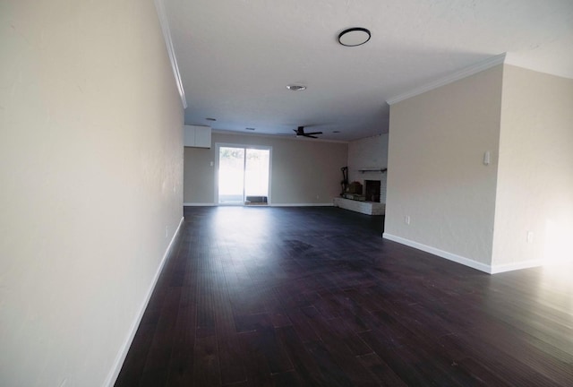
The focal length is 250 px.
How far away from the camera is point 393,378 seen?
1339 mm

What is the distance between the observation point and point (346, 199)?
8727 mm

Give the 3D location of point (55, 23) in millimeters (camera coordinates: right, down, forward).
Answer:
(-647, -474, 702)

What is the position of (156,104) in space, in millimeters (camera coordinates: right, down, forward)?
(-1129, -772, 2176)

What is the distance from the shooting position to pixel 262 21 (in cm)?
224

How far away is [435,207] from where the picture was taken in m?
3.54

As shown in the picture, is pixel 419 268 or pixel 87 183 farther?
pixel 419 268

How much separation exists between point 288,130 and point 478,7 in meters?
5.73

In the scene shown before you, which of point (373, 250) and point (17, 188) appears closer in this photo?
point (17, 188)

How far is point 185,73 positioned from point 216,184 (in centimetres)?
492

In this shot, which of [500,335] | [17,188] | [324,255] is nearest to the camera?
[17,188]

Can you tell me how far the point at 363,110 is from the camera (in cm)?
506

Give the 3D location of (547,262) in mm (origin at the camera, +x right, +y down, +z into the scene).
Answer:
(3408, 894, 3279)

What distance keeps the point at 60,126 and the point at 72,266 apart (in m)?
0.45

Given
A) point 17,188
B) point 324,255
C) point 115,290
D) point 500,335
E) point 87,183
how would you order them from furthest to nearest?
point 324,255, point 500,335, point 115,290, point 87,183, point 17,188

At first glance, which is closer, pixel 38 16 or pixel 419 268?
pixel 38 16

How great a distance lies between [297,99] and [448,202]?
9.52ft

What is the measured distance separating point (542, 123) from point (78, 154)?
451cm

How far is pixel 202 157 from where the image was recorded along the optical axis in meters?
7.92

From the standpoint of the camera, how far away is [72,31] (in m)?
0.79

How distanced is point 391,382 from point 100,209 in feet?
5.37

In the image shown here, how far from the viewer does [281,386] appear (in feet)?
4.15

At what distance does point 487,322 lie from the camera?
1914mm
